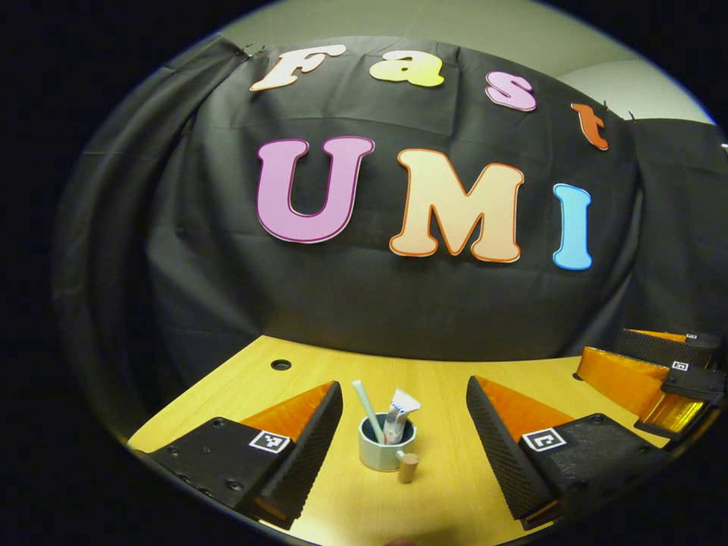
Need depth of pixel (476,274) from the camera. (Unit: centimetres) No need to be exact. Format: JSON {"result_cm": 56}
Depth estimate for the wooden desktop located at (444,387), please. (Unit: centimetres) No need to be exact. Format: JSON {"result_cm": 48}
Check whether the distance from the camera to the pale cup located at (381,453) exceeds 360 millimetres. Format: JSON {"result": false}
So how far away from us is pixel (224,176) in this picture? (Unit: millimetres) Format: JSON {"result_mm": 546}
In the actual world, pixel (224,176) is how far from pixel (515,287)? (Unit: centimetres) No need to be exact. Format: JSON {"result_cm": 87}
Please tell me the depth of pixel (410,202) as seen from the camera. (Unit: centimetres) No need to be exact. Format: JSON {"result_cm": 53}
